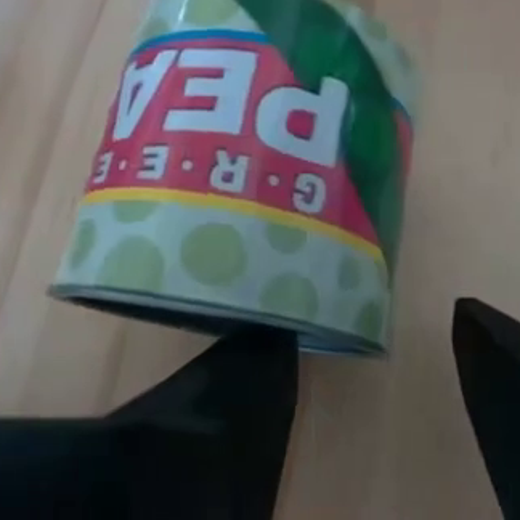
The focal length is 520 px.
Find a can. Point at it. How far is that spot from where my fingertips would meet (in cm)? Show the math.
Where the fingertips would meet: at (387, 327), depth ≈ 11.0 cm
Can: at (241, 214), depth ≈ 7.5 cm
Ahead = object depth - fingertip depth = 7.5 - 11.0 = -3.5 cm
Right of the fingertips ≈ -2.4 cm
Down from the fingertips ≈ -2.2 cm
Total distance = √(ahead² + right² + down²) = √((-3.5)² + (-2.4)² + (-2.2)²) = 4.8 cm
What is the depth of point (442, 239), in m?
0.135
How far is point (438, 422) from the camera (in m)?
0.123
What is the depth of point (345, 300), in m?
0.079
